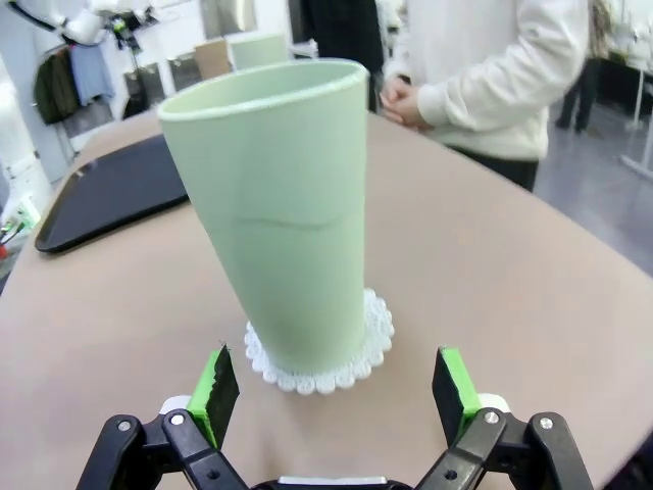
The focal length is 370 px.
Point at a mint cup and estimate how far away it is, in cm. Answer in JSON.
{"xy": [268, 140], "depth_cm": 11.3}
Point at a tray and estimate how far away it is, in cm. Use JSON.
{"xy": [130, 184], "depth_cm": 49.0}
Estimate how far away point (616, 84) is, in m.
2.64
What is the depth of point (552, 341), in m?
0.20
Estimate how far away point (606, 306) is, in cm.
21.2
